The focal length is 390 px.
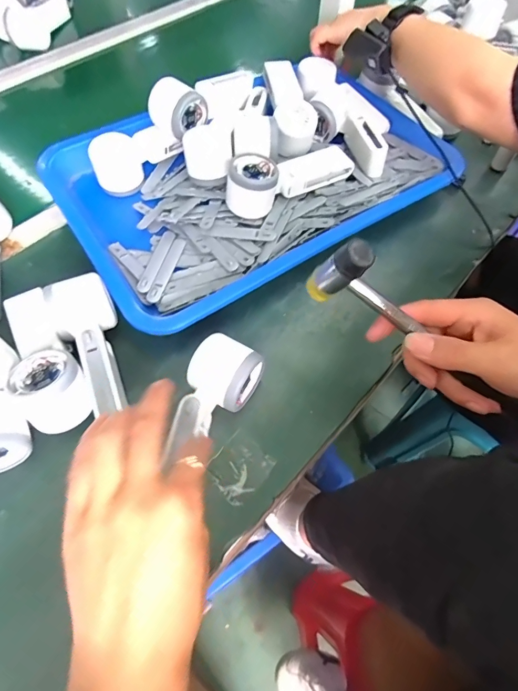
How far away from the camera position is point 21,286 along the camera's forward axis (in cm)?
43.2

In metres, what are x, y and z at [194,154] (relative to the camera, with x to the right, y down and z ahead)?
(-0.081, -0.239, 0.485)

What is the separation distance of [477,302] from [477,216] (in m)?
0.265

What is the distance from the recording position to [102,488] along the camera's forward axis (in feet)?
0.711

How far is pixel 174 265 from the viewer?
0.445m

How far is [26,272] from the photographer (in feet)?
1.454

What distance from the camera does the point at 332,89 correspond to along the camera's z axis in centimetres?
56.8

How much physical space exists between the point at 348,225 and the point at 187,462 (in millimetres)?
336

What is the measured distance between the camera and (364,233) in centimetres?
46.5

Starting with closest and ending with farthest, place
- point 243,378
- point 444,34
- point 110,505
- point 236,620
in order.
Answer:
point 110,505 → point 243,378 → point 444,34 → point 236,620

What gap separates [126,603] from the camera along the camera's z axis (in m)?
0.192

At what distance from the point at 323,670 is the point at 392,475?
594 millimetres

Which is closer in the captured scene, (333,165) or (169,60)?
(333,165)

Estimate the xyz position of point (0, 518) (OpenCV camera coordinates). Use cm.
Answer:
(-21.7, 14.5, 32.4)

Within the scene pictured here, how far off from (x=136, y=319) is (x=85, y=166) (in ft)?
0.920

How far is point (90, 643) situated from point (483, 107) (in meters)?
0.552

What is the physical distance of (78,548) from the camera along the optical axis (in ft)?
0.693

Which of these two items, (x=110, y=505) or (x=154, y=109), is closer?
(x=110, y=505)

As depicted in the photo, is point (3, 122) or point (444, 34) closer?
point (444, 34)

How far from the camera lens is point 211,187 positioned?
48.9 centimetres

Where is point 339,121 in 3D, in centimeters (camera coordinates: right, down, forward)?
(11.3, -31.4, 54.3)

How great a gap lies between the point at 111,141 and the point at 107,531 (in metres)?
0.463

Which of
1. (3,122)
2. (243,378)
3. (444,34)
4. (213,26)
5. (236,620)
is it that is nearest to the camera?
(243,378)
